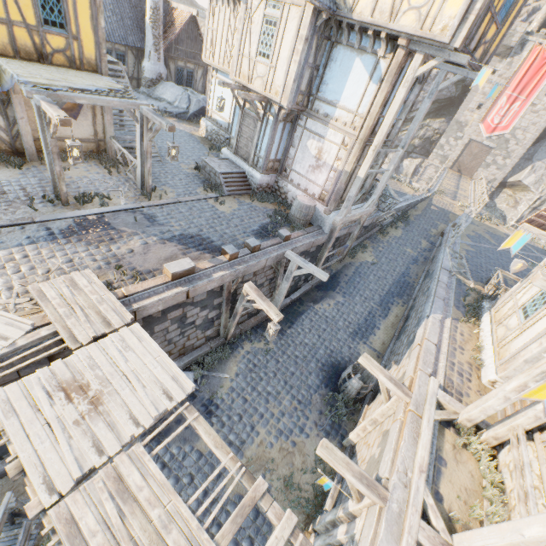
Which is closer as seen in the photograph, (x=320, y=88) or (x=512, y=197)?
(x=320, y=88)

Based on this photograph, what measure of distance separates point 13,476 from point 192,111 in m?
21.8

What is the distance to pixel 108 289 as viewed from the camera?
6664 millimetres

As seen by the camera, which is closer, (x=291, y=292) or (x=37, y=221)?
(x=37, y=221)

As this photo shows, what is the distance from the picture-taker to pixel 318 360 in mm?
11008

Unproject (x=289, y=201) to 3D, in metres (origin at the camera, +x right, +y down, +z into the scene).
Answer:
(0.80, -3.45, 13.20)

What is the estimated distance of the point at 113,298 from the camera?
20.5 feet

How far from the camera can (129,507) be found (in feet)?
12.3

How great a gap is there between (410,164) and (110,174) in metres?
41.1

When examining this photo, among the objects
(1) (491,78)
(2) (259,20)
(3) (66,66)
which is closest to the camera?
(3) (66,66)

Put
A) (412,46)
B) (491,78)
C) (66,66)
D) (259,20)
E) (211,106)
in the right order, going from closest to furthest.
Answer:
(412,46) < (66,66) < (259,20) < (211,106) < (491,78)

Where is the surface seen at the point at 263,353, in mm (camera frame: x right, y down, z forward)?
(-378, 3105, 10516)

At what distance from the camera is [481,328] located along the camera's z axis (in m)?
9.68

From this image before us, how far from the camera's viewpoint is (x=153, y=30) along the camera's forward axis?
1859 cm

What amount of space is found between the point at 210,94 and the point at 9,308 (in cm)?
1615

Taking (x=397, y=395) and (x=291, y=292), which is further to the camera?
(x=291, y=292)

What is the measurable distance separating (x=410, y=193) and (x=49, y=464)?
24.8 m

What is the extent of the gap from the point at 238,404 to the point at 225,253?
4.87 m

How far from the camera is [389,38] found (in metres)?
8.76

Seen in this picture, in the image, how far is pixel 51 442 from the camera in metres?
4.07

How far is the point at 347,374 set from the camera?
1086cm

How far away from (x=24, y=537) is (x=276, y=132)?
1371 cm

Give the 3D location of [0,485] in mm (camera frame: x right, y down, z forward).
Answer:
(-6018, 4681, 6027)
